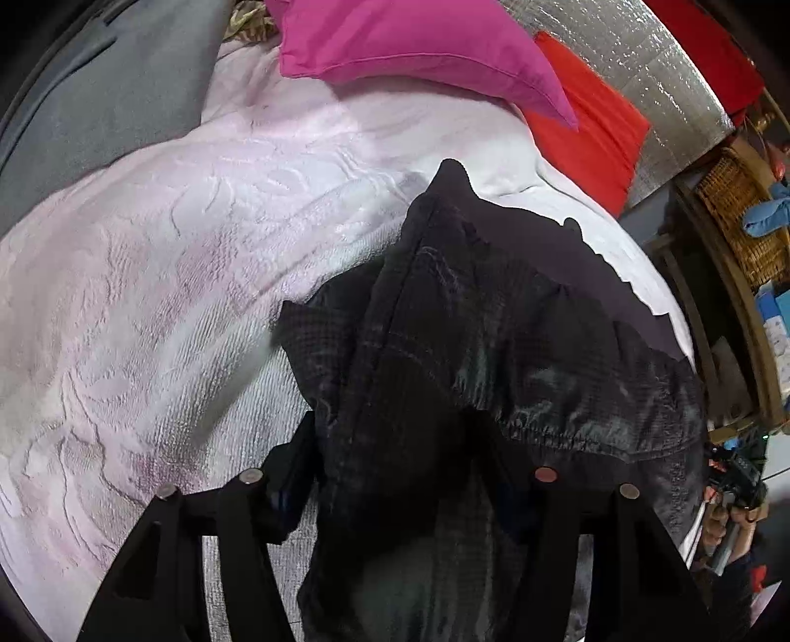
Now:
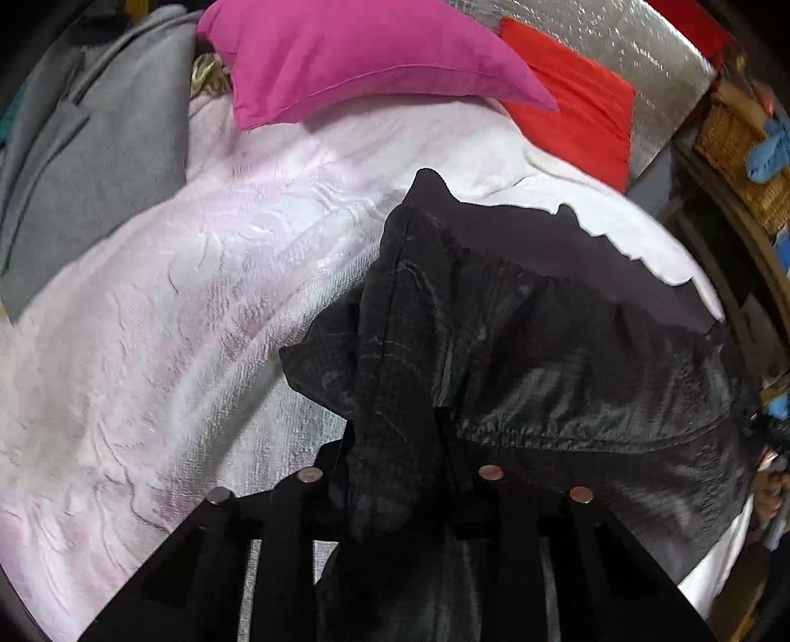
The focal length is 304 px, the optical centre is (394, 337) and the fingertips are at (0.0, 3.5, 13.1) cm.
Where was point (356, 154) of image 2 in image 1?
[380, 130]
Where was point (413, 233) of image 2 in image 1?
[435, 220]
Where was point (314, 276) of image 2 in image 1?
[333, 240]
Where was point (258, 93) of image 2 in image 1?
[310, 44]
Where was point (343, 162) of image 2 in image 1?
[366, 135]
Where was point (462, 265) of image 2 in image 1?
[483, 258]
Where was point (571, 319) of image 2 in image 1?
[578, 328]
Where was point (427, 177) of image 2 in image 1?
[452, 168]
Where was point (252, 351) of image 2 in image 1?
[263, 307]
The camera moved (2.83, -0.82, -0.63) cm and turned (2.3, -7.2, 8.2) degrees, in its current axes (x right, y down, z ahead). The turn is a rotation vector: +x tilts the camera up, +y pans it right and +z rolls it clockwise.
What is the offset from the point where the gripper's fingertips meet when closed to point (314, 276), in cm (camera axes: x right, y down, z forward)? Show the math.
Same point in image 1: (333, 240)
Lens distortion: small
Without the rotation = (333, 240) rotated by (-2.3, 7.2, -8.2) degrees = (360, 262)
Shift in x = 360 - 314 = 46 px
Pixels from centre = 360 - 394 = -34 px
Depth = (focal length * move right - pixels from centre * move ahead) / shift = (304 * 2.83 - (-34) * (-0.63)) / 46 = (860.32 - 21.42) / 46 = 838.9 / 46 = 18.2 cm
Right of the camera ≈ -5.0 cm
Down from the camera ≈ -3.8 cm
Offset = (right, down, depth) - fingertips = (-5.0, -3.8, 18.2) - (0.0, 3.5, 13.1) = (-5.0, -7.3, 5.1) cm
Between the fingers? no
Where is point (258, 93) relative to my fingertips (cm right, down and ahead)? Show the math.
Same point in image 1: (310, 44)
Lens distortion: noticeable, but triangulation still works here
Without the rotation = (310, 44) rotated by (-2.3, 7.2, -8.2) degrees = (315, 87)
Shift in x = 315 - 258 = 57 px
Pixels from centre = 315 - 394 = -79 px
Depth = (focal length * move right - pixels from centre * move ahead) / shift = (304 * 2.83 - (-79) * (-0.63)) / 57 = (860.32 - 49.77) / 57 = 810.55 / 57 = 14.2 cm
Right of the camera ≈ -9.4 cm
Down from the camera ≈ -16.8 cm
Offset = (right, down, depth) - fingertips = (-9.4, -16.8, 14.2) - (0.0, 3.5, 13.1) = (-9.4, -20.3, 1.1) cm
Between the fingers? no
